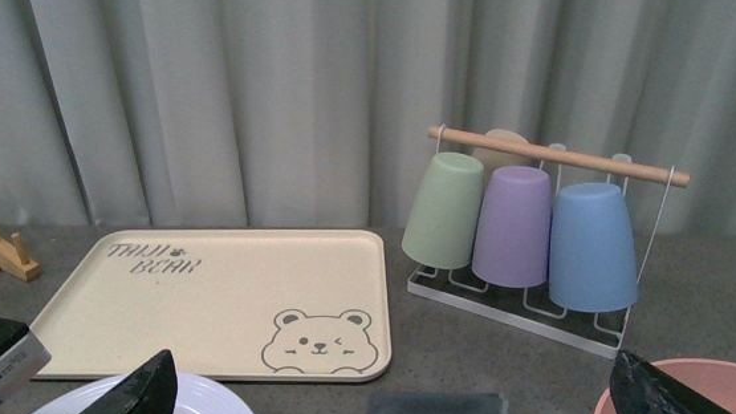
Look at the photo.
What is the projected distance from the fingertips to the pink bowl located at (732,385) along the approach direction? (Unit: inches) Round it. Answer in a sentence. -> For the fingertips to be even with the pink bowl located at (732,385), the arm must advance 8 in.
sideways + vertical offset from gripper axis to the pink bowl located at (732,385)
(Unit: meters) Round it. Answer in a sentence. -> Aligning the claw with the pink bowl located at (732,385) in the tool frame takes 0.27 m right and 0.21 m down.
